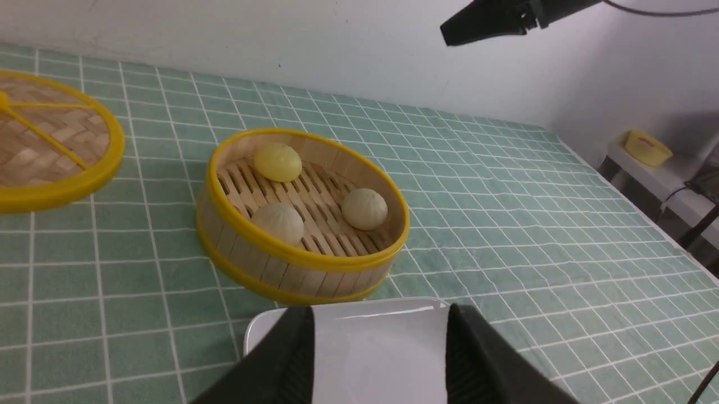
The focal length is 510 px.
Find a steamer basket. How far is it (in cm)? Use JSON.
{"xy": [60, 131], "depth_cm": 50.4}
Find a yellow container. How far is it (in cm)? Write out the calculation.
Location: (645, 147)
Opposite edges: (627, 137), (664, 160)
Span in the image = √((664 − 627)² + (160 − 137)²) = 44 px
True span ≈ 10.5 cm
Depth = focal length × true span / span in the image = 510 × 10.5 / 44 = 121.7 cm
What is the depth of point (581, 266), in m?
0.751
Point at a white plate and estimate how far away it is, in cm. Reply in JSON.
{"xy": [380, 337], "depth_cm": 47.5}
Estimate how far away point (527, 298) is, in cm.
63.0
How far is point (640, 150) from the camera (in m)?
1.285
